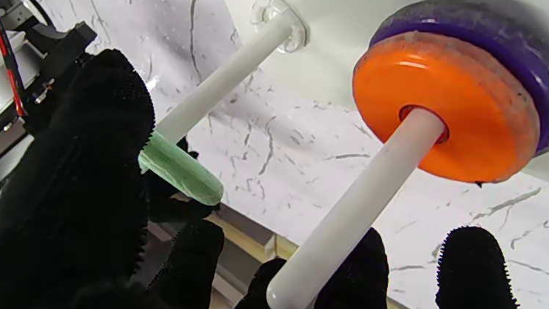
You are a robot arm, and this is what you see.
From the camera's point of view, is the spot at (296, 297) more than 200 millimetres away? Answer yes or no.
no
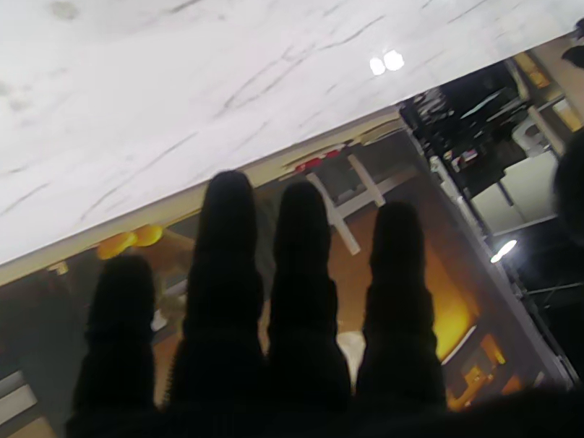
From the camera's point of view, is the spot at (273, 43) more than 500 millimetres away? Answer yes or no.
no
